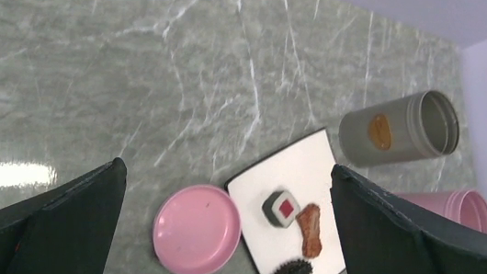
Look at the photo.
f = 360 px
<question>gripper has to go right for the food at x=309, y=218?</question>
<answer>yes</answer>
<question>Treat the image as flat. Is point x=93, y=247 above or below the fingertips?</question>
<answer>below</answer>
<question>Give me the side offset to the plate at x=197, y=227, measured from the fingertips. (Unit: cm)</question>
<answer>left 5.2</answer>
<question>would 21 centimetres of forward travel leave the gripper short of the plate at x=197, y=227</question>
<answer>no</answer>
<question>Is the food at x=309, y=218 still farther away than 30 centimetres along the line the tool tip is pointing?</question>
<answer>no</answer>
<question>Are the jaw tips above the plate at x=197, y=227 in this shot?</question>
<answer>yes</answer>
